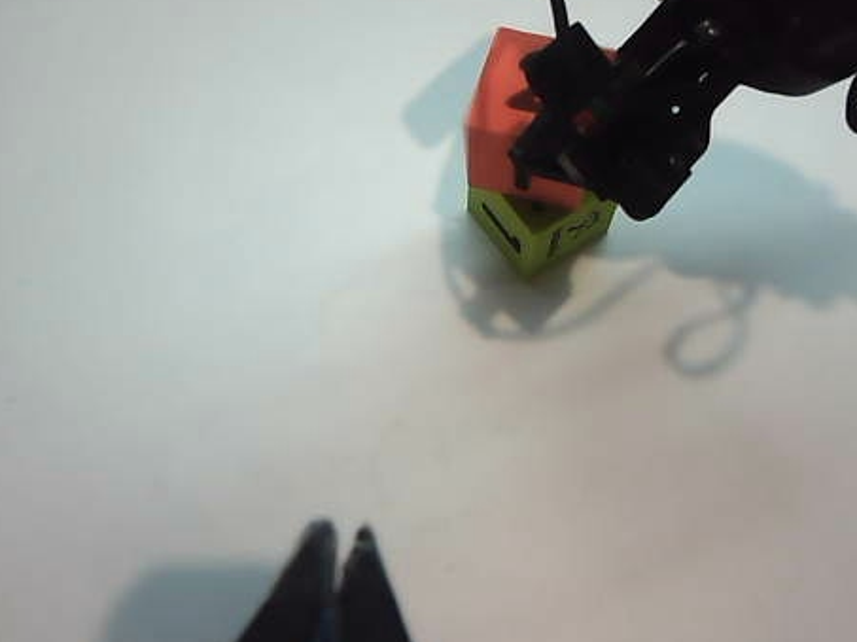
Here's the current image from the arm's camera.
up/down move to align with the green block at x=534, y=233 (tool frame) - down by 0.109 metres
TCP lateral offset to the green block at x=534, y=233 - right by 0.054 metres
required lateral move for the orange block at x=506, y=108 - right
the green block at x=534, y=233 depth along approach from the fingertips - 0.260 metres
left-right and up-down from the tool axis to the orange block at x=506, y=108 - right by 0.039 metres / down by 0.050 metres
